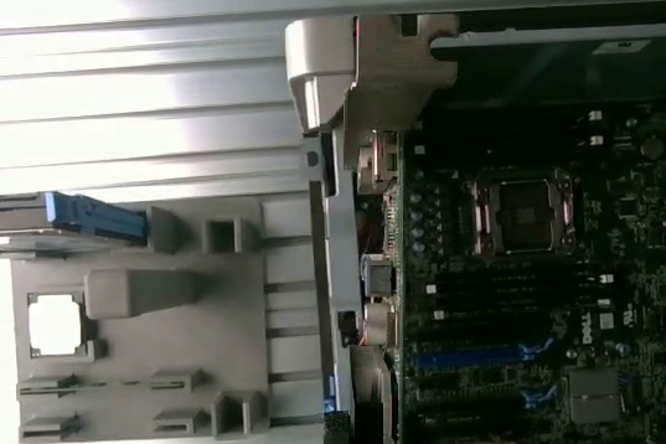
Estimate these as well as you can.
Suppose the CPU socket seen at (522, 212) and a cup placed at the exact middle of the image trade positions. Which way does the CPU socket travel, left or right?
left
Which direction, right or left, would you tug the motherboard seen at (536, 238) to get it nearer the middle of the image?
left
